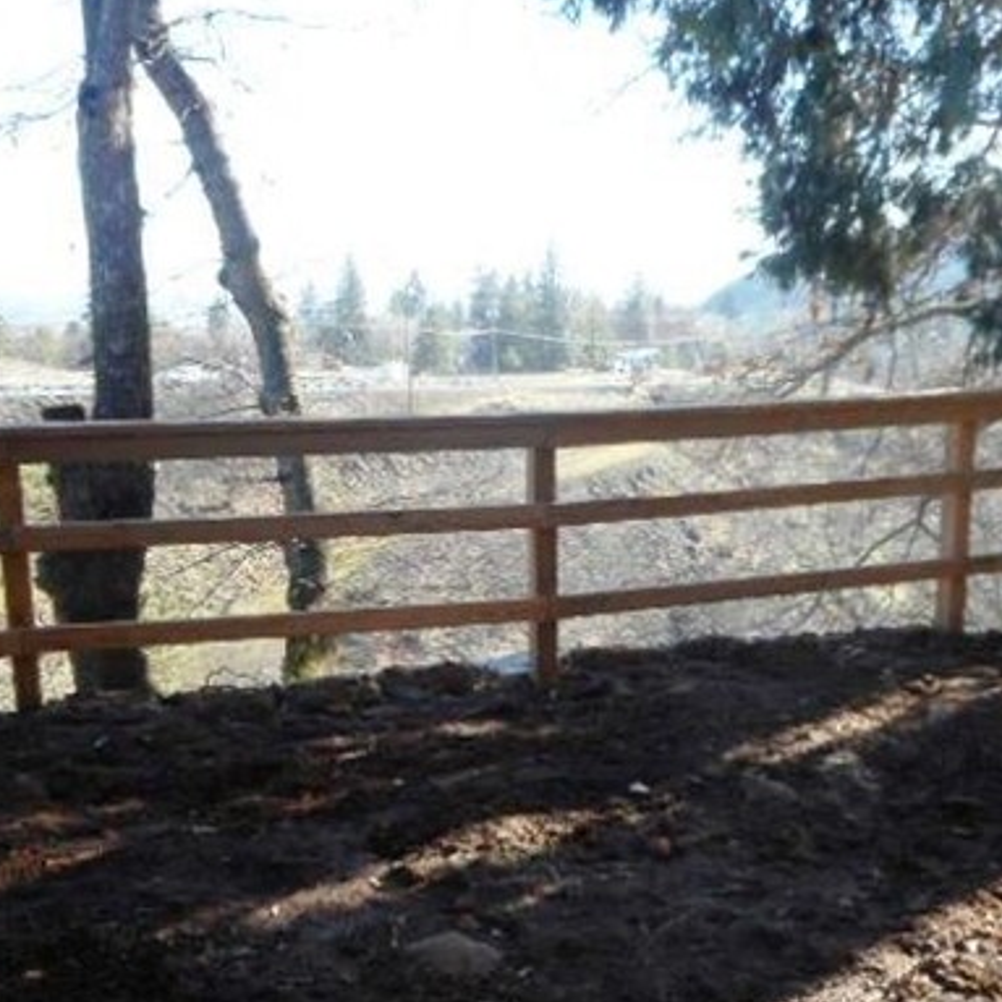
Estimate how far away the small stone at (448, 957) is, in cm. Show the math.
Edges: (407, 946), (502, 962)
Real size ≈ 22.8 cm
Size in the image = √((502 - 407)² + (962 - 946)²) = 96 px
Focal length ≈ 1290 px
Distance from the camera = focal length × real size / size in the image = 1290 × 22.8 / 96 = 306.4 cm
